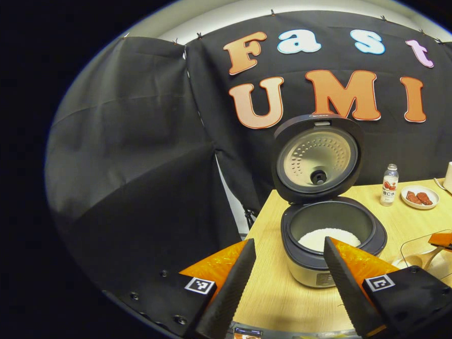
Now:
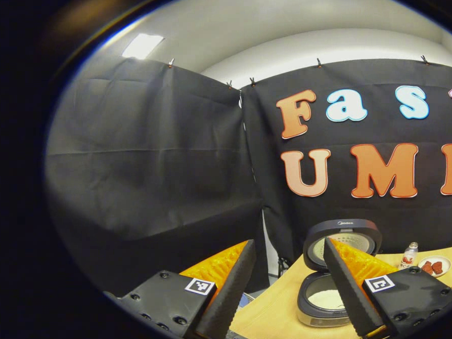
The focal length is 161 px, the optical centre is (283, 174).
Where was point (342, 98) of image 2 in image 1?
[294, 36]
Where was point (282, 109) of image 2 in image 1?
[229, 50]
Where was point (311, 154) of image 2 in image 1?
[262, 83]
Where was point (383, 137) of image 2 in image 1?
[339, 65]
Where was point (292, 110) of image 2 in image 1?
[240, 49]
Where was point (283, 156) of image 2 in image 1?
[231, 91]
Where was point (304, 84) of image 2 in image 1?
[254, 29]
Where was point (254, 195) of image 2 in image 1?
[203, 140]
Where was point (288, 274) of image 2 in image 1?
[260, 220]
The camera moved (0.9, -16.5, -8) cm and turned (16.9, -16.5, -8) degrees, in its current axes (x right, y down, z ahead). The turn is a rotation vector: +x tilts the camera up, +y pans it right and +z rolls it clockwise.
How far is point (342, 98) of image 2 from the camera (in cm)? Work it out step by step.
Same point in image 1: (294, 36)
Lens distortion: too large to triangulate
Depth by eye ≈ 80.4 cm
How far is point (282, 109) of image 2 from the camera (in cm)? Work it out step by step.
Same point in image 1: (229, 50)
Lens distortion: too large to triangulate
Depth by eye ≈ 102.3 cm
